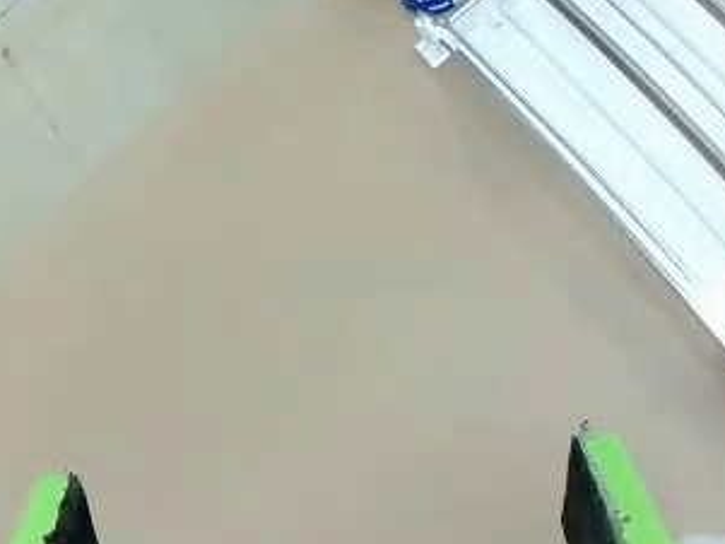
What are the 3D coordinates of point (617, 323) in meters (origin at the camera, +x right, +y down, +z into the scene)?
(0.152, 0.031, 0.505)

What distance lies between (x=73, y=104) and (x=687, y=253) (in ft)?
4.73

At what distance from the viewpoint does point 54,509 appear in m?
0.12

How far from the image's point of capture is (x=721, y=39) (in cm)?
51.4

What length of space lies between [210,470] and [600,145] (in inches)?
12.55

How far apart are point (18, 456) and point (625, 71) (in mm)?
489

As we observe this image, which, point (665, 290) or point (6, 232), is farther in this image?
point (6, 232)

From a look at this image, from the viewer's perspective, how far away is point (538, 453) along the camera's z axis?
1.648ft

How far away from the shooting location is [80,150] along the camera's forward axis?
1.64m

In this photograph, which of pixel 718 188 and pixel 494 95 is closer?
pixel 718 188

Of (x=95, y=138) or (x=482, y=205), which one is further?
(x=95, y=138)

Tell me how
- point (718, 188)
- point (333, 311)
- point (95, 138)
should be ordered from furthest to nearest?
point (95, 138) > point (333, 311) > point (718, 188)

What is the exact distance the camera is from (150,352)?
570 millimetres

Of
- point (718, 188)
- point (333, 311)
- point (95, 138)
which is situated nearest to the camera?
point (718, 188)

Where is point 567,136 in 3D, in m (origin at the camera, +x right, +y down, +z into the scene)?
(0.127, -0.082, 0.525)

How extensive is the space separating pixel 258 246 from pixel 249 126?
85mm

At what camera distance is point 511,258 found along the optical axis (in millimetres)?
527

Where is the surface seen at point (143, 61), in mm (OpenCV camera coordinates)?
(-429, -417, 1649)

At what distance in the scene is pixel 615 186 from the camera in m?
0.51

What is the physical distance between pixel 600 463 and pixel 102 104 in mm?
1656

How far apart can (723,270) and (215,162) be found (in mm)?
337

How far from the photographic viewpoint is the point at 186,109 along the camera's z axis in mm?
598

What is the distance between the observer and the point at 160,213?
0.59 meters
